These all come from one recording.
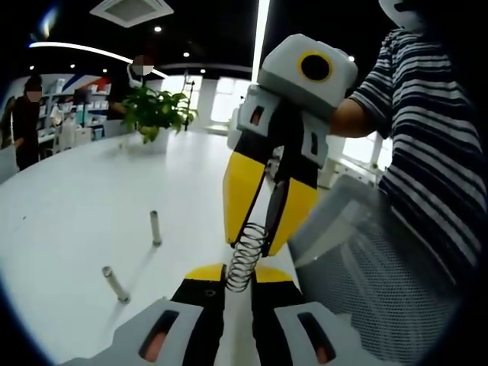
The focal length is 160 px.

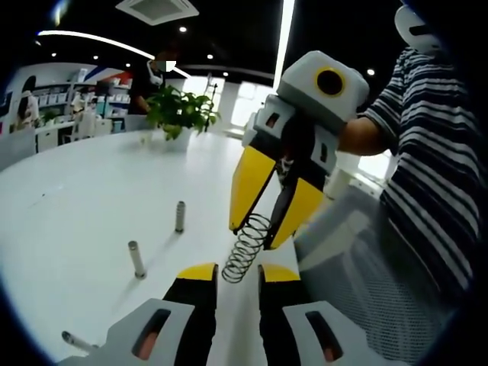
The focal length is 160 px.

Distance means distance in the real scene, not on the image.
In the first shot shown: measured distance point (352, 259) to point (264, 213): 8.9 in
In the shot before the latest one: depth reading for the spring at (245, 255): 3.4 in
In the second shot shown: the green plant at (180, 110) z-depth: 25.5 in
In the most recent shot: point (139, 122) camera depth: 42.0 in
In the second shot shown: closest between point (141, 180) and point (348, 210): Point (348, 210)
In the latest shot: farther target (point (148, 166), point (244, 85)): Point (244, 85)
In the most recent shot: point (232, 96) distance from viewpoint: 175.9 in
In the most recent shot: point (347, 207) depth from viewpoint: 9.8 in
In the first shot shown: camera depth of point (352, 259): 7.1 in
